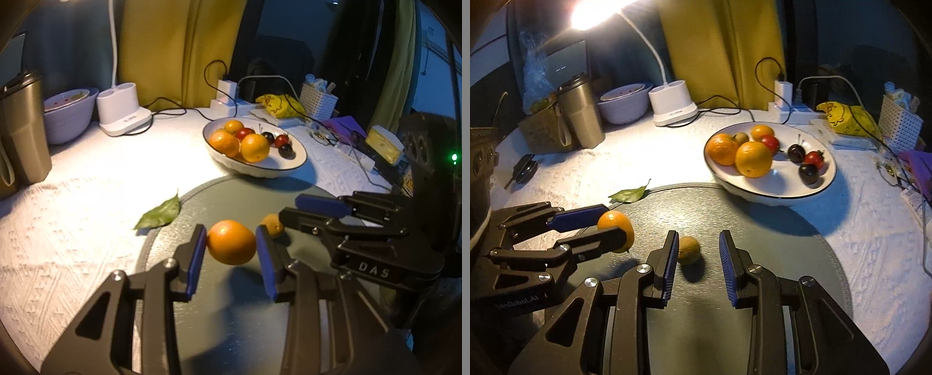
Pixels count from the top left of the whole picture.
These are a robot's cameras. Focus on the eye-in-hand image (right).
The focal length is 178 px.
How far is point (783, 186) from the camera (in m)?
0.20
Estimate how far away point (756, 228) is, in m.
0.17
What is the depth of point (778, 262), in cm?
13.8
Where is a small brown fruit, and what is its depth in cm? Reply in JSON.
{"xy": [688, 249], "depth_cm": 13.9}
